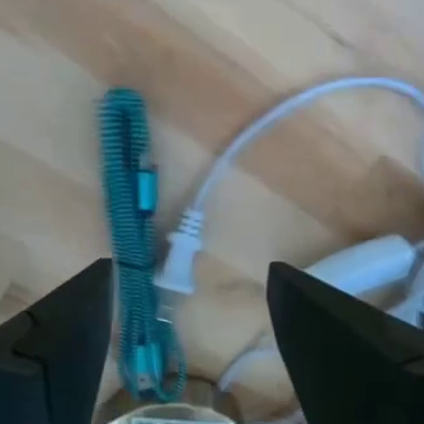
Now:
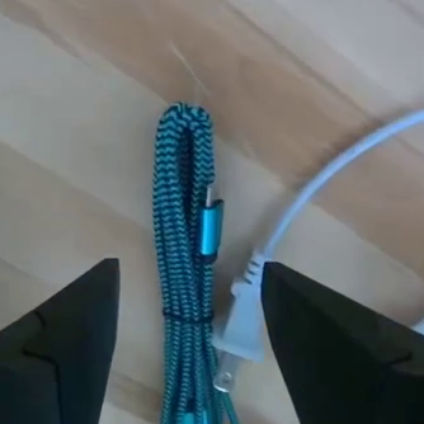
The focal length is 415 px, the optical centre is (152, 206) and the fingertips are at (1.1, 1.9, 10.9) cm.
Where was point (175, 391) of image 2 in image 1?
[129, 327]
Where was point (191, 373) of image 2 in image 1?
[141, 312]
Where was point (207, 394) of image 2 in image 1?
[154, 328]
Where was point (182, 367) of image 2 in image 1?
[133, 306]
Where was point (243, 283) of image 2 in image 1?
[177, 233]
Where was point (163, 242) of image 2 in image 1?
[111, 207]
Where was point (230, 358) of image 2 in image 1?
[167, 293]
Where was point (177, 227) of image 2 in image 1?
[122, 193]
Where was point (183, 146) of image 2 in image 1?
[122, 122]
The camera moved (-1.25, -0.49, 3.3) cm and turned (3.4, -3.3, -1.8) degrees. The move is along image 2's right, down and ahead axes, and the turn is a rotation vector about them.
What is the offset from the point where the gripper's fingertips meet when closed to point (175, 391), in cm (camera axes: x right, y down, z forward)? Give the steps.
Match in image 1: (129, 327)
Lens distortion: small
Corrected for the turn = (129, 327) rotated by (-3.4, 3.3, 1.8) degrees = (148, 354)
Disparity in y = 354 − 391 = -37 px
Pixels from centre = 354 − 206 = 148 px
Depth = (focal length × move down − pixels from centre × move ahead) ÷ disparity = (415 × (-0.49) − 148 × 3.3) ÷ (-37) = (-203.35 − 488.4) ÷ (-37) = -691.75 ÷ (-37) = 18.7 cm
Right of the camera = (x − centre x) × depth ÷ focal length = (175 − 152) × 18.7 ÷ 415 = 1.0 cm
Down from the camera = (y − centre y) × depth ÷ focal length = (391 − 206) × 18.7 ÷ 415 = 8.3 cm
Offset = (right, down, depth) − fingertips = (1.0, 8.3, 18.7) − (1.1, 1.9, 10.9) = (-0.1, 6.4, 7.8) cm
Between the fingers? no
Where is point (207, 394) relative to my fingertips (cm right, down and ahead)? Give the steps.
Match in image 1: (154, 328)
Lens distortion: small
Corrected for the turn = (154, 328) rotated by (-3.4, 3.3, 1.8) degrees = (174, 356)
Disparity in y = 356 − 394 = -38 px
Pixels from centre = 356 − 206 = 150 px
Depth = (focal length × move down − pixels from centre × move ahead) ÷ disparity = (415 × (-0.49) − 150 × 3.3) ÷ (-38) = (-203.35 − 495) ÷ (-38) = -698.35 ÷ (-38) = 18.4 cm
Right of the camera = (x − centre x) × depth ÷ focal length = (207 − 152) × 18.4 ÷ 415 = 2.4 cm
Down from the camera = (y − centre y) × depth ÷ focal length = (394 − 206) × 18.4 ÷ 415 = 8.3 cm
Offset = (right, down, depth) − fingertips = (2.4, 8.3, 18.4) − (1.1, 1.9, 10.9) = (1.3, 6.4, 7.5) cm
Between the fingers? no
